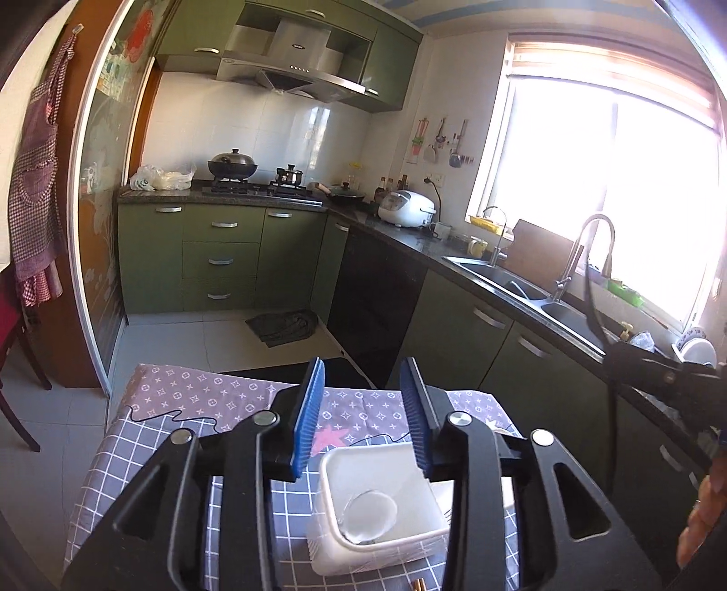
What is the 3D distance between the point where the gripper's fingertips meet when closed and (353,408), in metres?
0.27

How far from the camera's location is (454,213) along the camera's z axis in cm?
155.1

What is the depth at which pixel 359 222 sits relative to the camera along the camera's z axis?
140.5cm

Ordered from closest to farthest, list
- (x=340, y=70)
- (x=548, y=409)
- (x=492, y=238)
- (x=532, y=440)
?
(x=532, y=440) → (x=548, y=409) → (x=492, y=238) → (x=340, y=70)

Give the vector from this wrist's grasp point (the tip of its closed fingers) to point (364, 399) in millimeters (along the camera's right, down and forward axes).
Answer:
(6, 115, 263)

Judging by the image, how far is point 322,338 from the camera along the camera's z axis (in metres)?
1.78

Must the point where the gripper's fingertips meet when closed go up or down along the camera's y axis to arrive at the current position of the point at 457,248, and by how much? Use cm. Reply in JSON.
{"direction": "up", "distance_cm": 28.9}

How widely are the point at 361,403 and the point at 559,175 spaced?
1447 millimetres

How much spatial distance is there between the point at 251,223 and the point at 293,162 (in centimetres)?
74.4

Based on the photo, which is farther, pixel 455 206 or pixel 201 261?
pixel 455 206

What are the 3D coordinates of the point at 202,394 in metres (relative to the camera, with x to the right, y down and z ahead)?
(-0.212, 0.129, 0.317)

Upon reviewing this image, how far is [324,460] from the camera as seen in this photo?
0.426 feet

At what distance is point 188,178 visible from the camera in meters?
1.33

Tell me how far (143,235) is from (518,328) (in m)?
1.71

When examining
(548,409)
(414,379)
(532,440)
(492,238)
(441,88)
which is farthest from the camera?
(441,88)

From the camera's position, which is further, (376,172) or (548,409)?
(376,172)

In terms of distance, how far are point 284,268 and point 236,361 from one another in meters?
0.64

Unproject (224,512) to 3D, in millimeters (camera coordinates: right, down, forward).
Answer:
(-29, 46, 41)

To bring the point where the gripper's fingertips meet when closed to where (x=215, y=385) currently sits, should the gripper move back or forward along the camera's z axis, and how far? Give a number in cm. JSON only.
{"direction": "forward", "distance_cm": 20.6}

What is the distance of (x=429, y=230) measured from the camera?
1.64 metres

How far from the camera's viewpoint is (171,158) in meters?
1.38

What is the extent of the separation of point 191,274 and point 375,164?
4.994ft

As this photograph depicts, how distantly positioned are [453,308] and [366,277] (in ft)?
1.77

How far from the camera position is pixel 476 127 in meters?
1.34

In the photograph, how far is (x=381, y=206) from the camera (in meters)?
1.57

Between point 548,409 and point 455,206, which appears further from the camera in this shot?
point 455,206

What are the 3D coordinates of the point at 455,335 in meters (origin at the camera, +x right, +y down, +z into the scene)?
(0.333, 0.130, 0.936)
